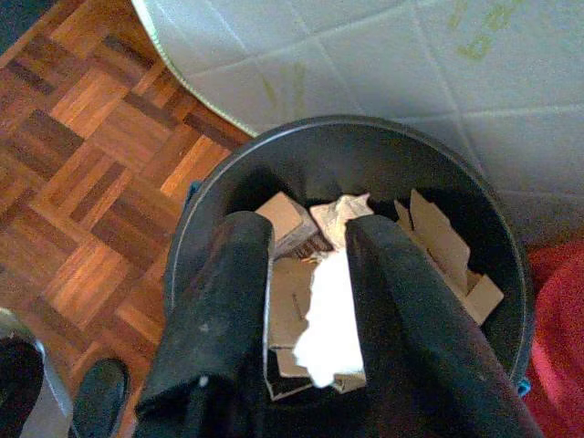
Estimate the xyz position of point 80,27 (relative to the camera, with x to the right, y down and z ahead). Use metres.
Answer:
(-0.414, -0.365, 0.720)

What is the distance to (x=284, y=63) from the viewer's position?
398 millimetres

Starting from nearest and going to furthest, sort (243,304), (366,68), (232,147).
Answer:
(243,304) → (366,68) → (232,147)

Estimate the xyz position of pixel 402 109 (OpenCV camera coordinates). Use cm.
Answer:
(10.6, -9.9, 35.0)

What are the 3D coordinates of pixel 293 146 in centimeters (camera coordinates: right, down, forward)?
(0.2, -6.3, 34.5)

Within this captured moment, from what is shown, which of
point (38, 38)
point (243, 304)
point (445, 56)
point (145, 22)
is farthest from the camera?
point (38, 38)

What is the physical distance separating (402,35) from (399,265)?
10.26 inches

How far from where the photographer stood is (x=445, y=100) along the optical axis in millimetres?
308

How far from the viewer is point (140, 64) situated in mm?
689

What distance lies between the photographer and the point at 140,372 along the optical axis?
547 mm

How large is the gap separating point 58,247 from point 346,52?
0.550 metres

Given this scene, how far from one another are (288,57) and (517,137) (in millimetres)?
230

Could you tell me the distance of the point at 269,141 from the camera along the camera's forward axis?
1.075ft

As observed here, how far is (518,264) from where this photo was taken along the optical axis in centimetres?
29.2

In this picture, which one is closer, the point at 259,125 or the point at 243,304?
the point at 243,304

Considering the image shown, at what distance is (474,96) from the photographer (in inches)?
11.25

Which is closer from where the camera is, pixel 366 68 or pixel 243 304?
pixel 243 304

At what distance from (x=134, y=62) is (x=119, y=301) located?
0.440 meters

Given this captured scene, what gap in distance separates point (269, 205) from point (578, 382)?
11.19 inches

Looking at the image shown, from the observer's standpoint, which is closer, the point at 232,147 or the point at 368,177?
the point at 368,177

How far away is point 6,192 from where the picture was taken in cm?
63.4

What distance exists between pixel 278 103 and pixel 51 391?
390mm

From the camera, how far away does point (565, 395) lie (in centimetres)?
26.9
